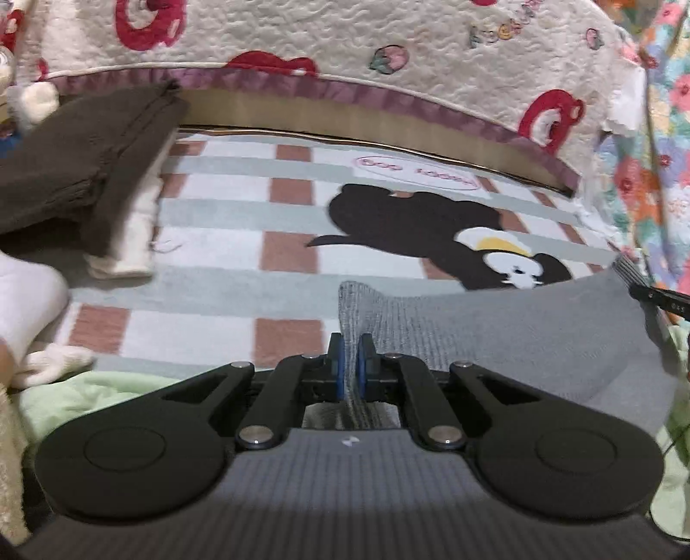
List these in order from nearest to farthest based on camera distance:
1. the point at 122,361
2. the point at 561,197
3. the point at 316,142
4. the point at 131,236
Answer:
the point at 122,361 → the point at 131,236 → the point at 316,142 → the point at 561,197

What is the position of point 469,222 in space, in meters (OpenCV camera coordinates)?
(0.211, -0.081, 0.521)

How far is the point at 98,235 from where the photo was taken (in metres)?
0.252

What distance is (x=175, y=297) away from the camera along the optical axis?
0.305m

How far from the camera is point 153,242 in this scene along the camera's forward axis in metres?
0.347

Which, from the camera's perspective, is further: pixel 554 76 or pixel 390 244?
pixel 554 76

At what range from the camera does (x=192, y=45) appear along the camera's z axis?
433 mm

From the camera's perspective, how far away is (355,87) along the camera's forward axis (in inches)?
22.43

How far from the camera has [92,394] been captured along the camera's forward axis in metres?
0.179

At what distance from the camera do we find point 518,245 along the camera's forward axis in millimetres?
510

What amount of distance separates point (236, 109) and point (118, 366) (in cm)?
54.3

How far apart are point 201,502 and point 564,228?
2.609 feet

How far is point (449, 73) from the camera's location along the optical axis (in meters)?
0.553

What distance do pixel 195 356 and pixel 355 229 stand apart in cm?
26.6

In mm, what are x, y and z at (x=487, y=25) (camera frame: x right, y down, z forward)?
(288, -502, 471)

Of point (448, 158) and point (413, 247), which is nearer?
point (413, 247)

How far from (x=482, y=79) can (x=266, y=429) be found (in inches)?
28.96

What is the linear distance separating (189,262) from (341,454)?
34.0 cm

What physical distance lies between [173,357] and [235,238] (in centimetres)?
17.4

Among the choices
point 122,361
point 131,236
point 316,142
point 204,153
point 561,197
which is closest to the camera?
point 122,361

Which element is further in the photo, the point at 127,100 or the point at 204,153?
the point at 204,153

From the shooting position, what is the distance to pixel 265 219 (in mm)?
417

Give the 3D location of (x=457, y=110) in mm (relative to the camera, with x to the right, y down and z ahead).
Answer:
(240, -347, 611)
